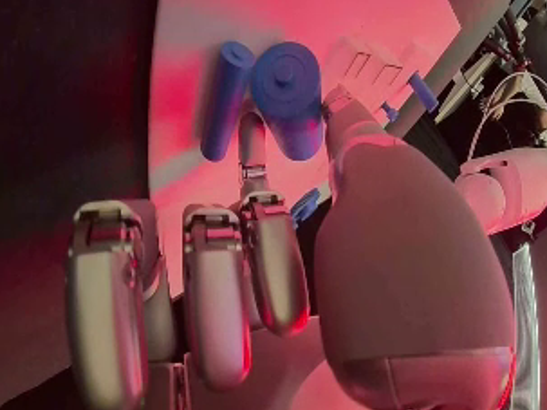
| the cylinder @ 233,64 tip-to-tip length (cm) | 5 |
